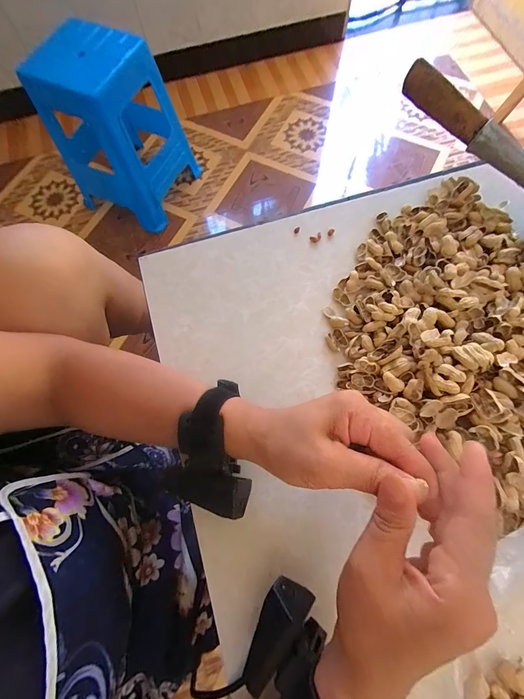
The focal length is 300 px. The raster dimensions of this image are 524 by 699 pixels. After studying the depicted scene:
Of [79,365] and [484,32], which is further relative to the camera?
[484,32]

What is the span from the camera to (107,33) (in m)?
0.819

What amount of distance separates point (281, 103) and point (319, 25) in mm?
435

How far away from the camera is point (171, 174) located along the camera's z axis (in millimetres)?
1144

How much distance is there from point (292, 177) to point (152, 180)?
55.2cm

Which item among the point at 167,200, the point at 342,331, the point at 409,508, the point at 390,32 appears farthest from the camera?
the point at 390,32

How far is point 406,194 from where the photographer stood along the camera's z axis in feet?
1.206

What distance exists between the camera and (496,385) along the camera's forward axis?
0.888ft

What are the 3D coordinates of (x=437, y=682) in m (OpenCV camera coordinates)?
(0.129, 0.244, 0.221)

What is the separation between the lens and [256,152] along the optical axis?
4.181ft

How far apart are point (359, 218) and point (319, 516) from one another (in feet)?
1.064

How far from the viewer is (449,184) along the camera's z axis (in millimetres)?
364

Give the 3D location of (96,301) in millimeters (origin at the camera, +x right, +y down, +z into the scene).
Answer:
(-181, -52, 331)

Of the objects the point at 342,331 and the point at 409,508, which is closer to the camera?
the point at 409,508

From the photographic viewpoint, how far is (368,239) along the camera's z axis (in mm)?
349

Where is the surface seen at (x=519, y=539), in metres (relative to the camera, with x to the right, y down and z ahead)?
(0.183, 0.135, 0.214)

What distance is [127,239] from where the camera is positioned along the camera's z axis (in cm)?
130.5

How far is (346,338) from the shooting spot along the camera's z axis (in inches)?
12.38

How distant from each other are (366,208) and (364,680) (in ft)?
1.339

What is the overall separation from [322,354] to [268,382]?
0.064 m

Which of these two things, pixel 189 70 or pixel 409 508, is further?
pixel 189 70

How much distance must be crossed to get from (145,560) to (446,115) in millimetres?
612

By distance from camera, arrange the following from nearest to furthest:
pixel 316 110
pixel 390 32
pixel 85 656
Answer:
1. pixel 85 656
2. pixel 316 110
3. pixel 390 32
